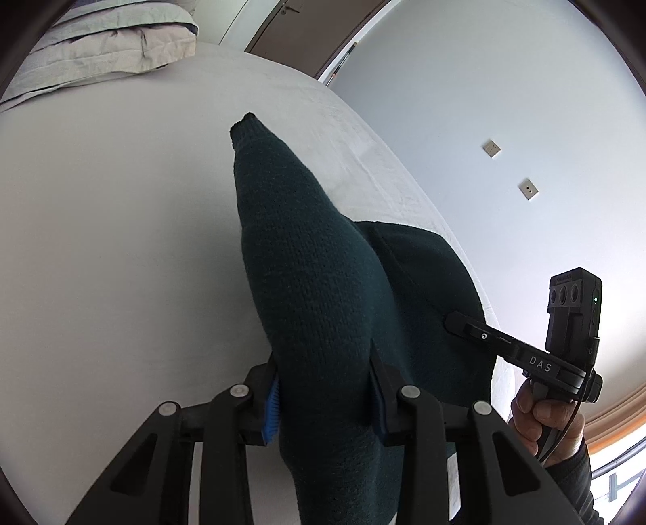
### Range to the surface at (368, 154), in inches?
Somewhere near 24.4 inches.

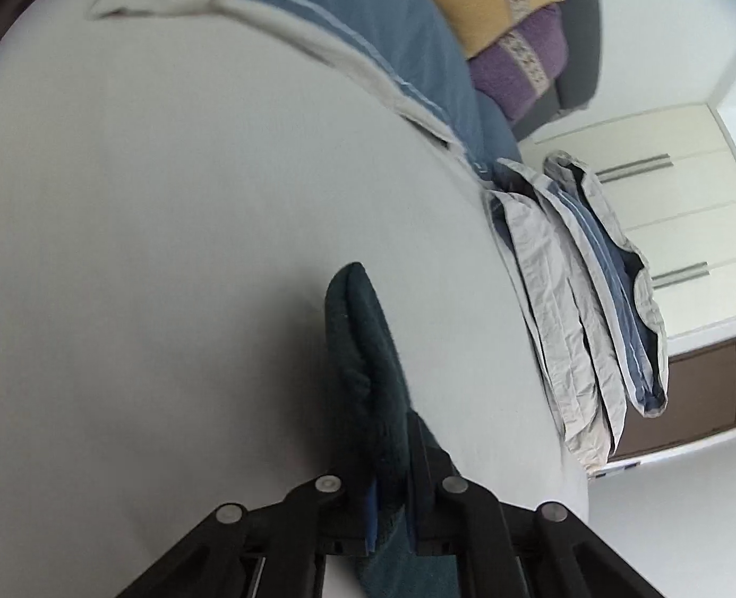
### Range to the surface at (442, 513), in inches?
Somewhere near 2.4 inches.

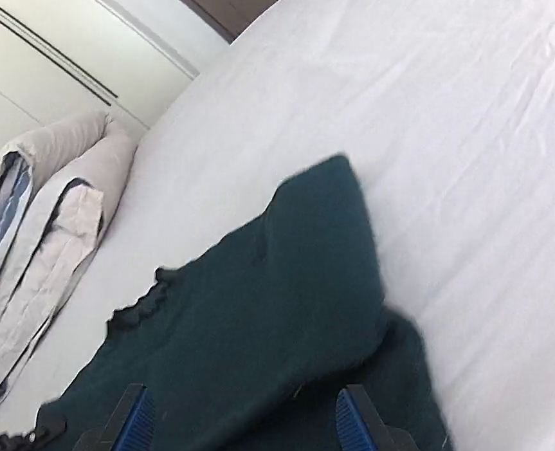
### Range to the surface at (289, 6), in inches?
Somewhere near 40.9 inches.

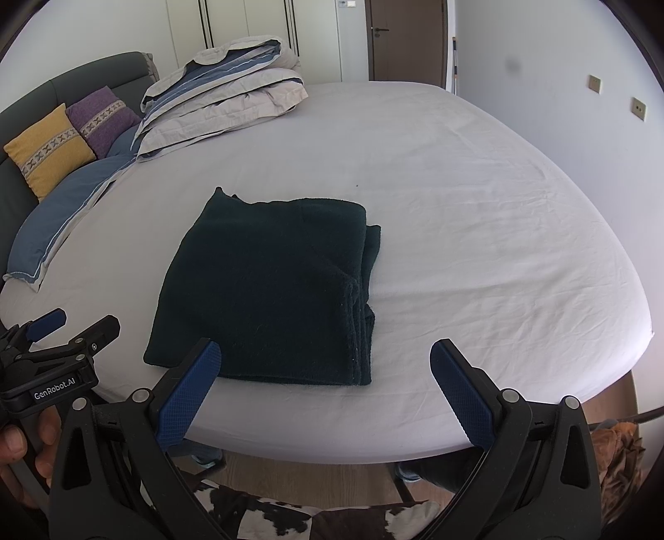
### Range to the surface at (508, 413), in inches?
Somewhere near 2.1 inches.

